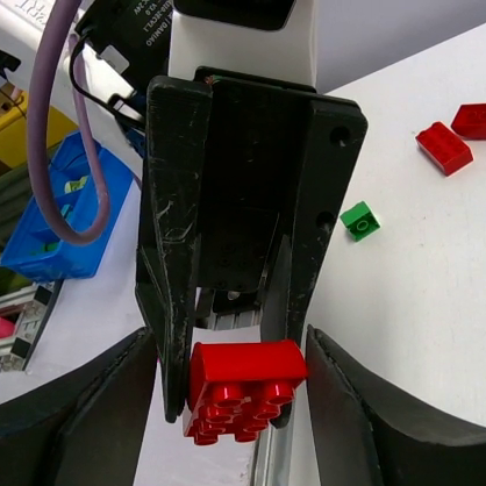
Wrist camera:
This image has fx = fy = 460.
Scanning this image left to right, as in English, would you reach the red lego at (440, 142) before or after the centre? After
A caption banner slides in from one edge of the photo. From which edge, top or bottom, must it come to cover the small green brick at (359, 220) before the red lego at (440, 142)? Bottom
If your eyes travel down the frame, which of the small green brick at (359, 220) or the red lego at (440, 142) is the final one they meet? The small green brick
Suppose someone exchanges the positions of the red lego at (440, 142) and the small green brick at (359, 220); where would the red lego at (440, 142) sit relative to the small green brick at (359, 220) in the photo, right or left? Left
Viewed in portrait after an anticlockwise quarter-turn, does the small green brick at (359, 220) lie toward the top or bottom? Top
